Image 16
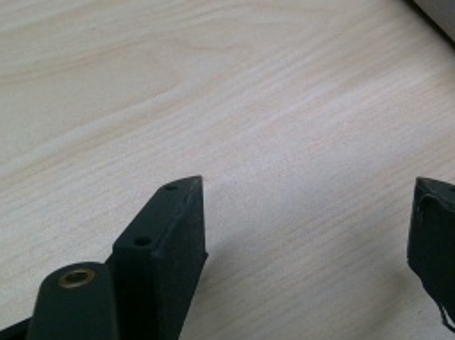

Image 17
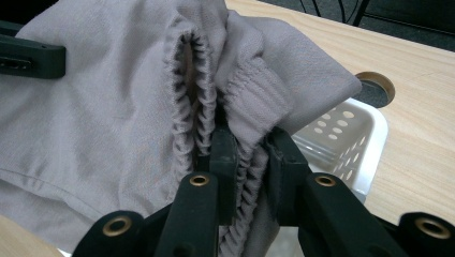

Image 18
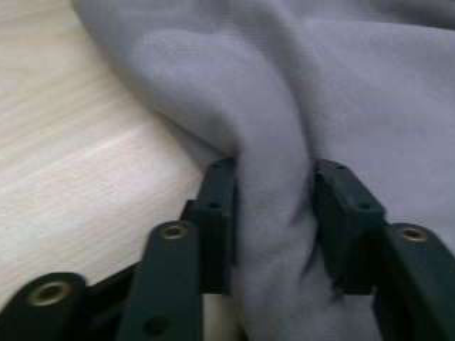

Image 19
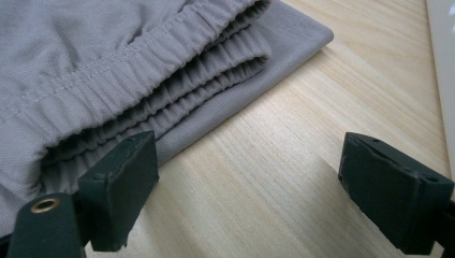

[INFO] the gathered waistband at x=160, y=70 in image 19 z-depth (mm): 99
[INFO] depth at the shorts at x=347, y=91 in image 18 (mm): 110
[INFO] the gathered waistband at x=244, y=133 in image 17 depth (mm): 96
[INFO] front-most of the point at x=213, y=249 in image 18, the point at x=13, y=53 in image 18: point at x=213, y=249 in image 18
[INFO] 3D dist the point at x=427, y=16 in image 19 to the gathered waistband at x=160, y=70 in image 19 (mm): 181
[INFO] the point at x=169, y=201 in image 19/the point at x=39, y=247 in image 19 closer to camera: point at x=39, y=247 in image 19
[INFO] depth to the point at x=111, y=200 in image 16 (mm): 124
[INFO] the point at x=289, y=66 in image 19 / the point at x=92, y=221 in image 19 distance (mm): 115
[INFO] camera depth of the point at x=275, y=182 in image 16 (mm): 122
